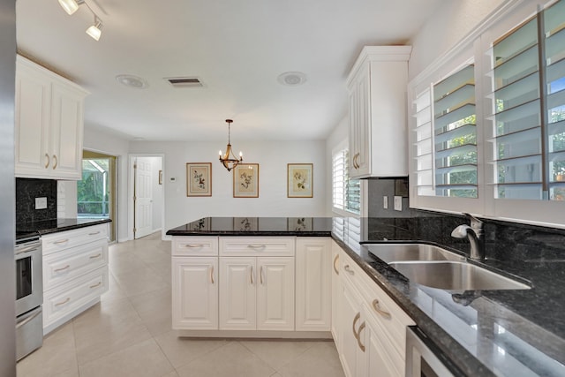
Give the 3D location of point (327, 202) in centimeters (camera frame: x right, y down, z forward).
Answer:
(106, 33, 558)

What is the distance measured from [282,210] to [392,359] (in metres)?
4.96

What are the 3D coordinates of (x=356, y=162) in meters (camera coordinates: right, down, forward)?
(0.65, -0.23, 2.11)

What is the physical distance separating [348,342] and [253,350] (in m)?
0.83

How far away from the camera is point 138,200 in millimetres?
5949

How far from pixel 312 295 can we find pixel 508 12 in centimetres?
197

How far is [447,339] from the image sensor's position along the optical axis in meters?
0.56

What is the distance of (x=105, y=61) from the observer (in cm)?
219

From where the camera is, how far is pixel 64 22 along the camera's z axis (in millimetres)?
1690

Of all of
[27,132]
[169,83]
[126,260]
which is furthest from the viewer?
[126,260]

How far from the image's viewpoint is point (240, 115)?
377 centimetres

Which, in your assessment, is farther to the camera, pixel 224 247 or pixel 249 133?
pixel 249 133

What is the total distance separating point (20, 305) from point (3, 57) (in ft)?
7.03

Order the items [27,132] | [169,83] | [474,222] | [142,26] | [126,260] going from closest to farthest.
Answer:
[474,222]
[142,26]
[27,132]
[169,83]
[126,260]

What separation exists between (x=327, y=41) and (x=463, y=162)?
134 cm

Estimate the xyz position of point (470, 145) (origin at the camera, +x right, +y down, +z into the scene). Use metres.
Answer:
(0.95, -0.22, 1.21)

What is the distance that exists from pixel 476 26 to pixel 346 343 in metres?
1.87

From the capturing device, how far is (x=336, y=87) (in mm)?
2730

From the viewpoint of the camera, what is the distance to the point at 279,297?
1924 mm

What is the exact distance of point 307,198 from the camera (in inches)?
228

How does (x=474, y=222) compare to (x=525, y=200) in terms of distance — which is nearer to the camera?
(x=525, y=200)

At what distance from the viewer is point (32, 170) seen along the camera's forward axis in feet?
6.98

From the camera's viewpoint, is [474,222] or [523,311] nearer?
[523,311]
